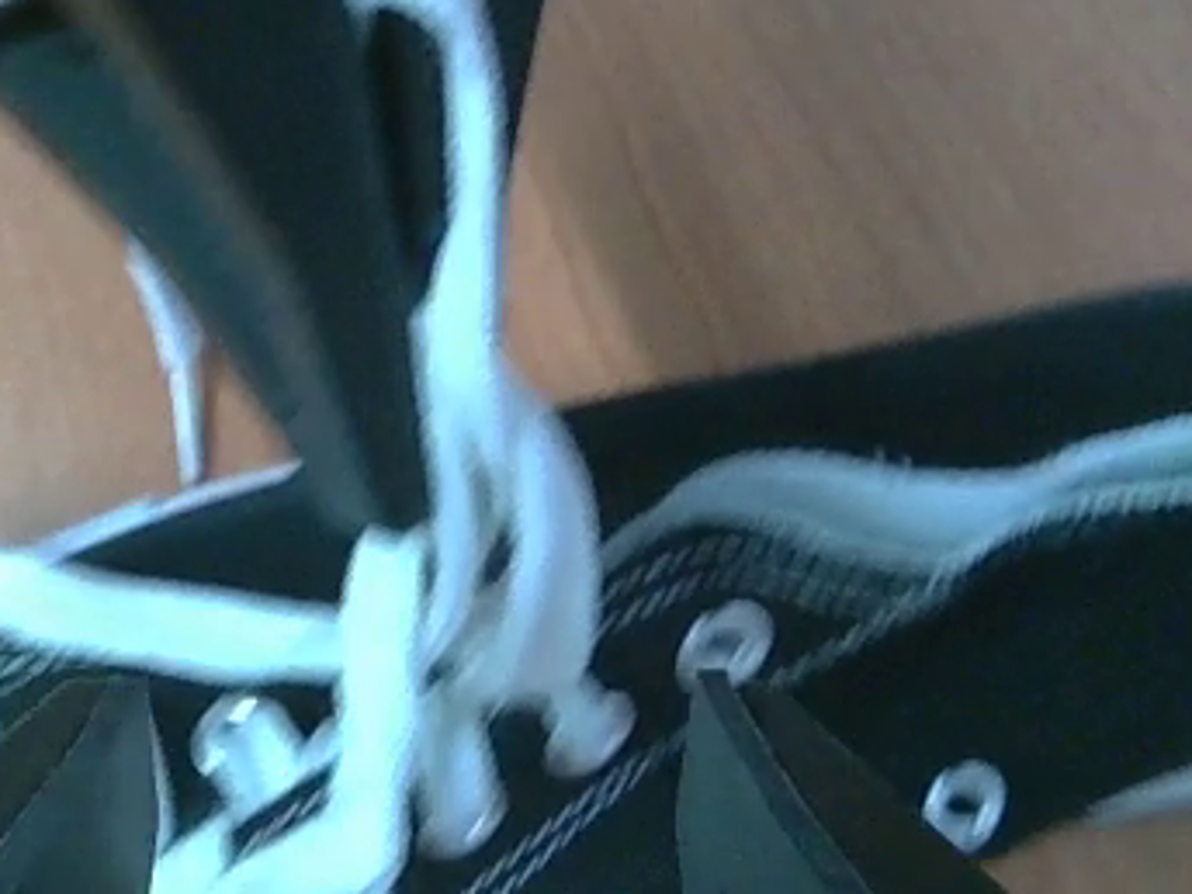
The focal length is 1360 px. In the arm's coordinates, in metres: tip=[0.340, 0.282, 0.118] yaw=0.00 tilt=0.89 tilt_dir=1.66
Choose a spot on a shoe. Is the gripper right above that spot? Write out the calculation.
Shoe: pixel (1141, 552)
Where the gripper would land: (471, 810)
Error right in the image ~ 0.077 m
Error up in the image ~ 0.028 m
Image right, in the arm's axes = (cos(yaw), sin(yaw)) = (cos(0.00), sin(0.00)) = (1.000, 0.000)
Image up, in the arm's axes = (-sin(yaw), cos(yaw)) = (0.000, 1.000)
Move = error right * image right + error up * image up = 0.077 * (1.000, 0.000) + 0.028 * (0.000, 1.000) = (0.077, 0.028) m
Target = tip + move = (0.340, 0.282) + (0.077, 0.028) = (0.417, 0.310) m
Distance to move = sqrt(0.077**2 + 0.028**2) = 0.082 m
Lined up (within 0.02 m)? 0.082 >= 0.02, so no
